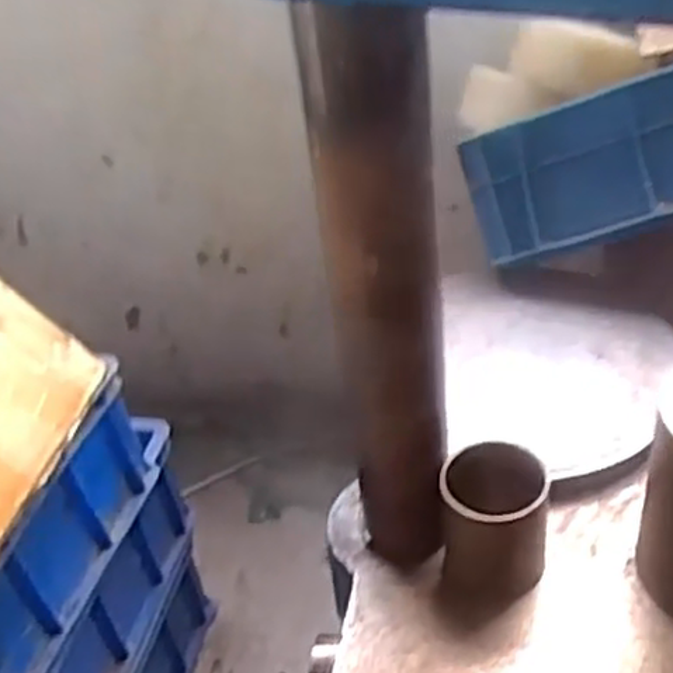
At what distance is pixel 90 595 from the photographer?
0.873 m

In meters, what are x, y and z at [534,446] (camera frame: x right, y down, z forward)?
(0.153, 0.085, 0.712)

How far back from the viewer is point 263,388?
134.3 centimetres

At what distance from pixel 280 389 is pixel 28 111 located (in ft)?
1.513

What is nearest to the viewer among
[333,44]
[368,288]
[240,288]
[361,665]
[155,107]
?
[333,44]

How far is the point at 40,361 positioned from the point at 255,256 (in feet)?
1.858

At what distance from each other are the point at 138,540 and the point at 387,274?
0.559m

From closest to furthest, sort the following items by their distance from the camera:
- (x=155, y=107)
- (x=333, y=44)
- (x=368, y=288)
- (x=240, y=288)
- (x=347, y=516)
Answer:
(x=333, y=44) < (x=368, y=288) < (x=347, y=516) < (x=155, y=107) < (x=240, y=288)

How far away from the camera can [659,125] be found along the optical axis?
755mm

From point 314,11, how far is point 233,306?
890mm

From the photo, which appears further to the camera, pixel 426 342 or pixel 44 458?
pixel 44 458

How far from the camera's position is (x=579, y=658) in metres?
0.576

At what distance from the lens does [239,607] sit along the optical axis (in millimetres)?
1158

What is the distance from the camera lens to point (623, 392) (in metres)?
0.730

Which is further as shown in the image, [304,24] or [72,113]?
[72,113]

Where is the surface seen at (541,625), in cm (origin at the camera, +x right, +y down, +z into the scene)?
(13.5, 19.1, 60.1)

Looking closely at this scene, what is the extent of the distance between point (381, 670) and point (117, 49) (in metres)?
0.822

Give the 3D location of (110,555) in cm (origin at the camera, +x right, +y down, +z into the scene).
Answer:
(-20.6, 20.4, 89.8)

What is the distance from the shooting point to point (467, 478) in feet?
1.957

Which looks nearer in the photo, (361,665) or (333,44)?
(333,44)

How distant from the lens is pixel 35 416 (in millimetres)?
726

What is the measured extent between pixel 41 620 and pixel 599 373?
0.502m

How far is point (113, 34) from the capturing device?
1.135 metres
